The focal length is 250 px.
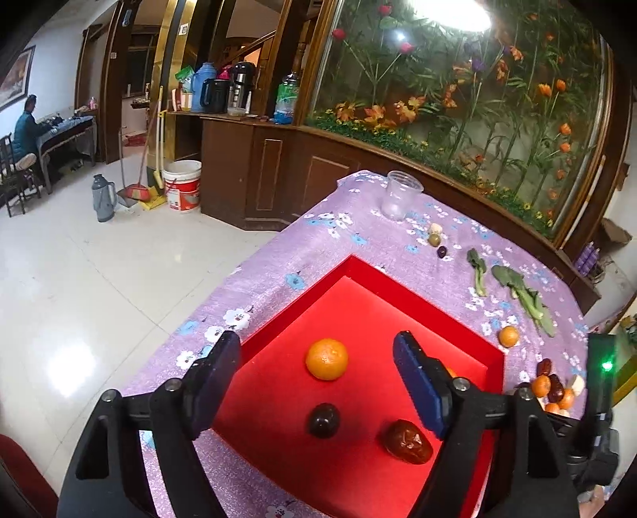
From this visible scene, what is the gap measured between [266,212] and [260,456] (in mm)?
1590

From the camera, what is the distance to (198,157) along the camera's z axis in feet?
5.57

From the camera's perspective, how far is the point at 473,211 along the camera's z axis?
1145 millimetres

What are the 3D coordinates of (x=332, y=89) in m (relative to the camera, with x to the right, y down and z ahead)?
(0.084, -1.034, 1.140)

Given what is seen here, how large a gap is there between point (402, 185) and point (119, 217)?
1972mm

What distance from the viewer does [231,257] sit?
1.39m

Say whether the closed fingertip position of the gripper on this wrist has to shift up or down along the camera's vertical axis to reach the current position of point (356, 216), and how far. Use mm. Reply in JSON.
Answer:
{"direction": "up", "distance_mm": 128}

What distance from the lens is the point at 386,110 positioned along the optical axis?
1.08 meters

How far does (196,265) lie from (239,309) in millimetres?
1222

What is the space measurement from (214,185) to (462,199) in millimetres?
1545

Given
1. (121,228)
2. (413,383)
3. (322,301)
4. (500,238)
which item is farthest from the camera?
(121,228)

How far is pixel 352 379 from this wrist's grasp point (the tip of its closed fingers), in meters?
0.10

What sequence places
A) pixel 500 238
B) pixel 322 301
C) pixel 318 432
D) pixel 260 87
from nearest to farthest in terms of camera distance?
pixel 318 432 → pixel 322 301 → pixel 500 238 → pixel 260 87

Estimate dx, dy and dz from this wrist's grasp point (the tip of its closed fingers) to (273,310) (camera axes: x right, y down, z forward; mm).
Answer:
(-42, 6, 103)

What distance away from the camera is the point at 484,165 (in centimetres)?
106.4

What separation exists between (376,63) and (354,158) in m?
0.59

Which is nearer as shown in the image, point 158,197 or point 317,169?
point 317,169

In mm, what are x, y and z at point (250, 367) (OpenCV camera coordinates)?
(-56, 83, 189)

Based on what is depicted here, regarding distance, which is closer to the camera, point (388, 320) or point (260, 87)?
point (388, 320)

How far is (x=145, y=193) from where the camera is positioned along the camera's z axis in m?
1.58

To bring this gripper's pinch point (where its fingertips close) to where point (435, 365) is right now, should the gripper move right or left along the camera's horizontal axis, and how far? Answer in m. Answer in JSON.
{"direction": "right", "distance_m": 0.046}

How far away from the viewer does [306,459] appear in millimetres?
140

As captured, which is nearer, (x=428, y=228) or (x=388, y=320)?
(x=388, y=320)

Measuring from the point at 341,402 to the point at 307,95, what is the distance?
1460 mm

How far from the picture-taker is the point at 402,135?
3.811ft

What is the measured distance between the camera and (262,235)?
161.0 cm

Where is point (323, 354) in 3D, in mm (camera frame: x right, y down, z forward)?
(5, 68, 185)
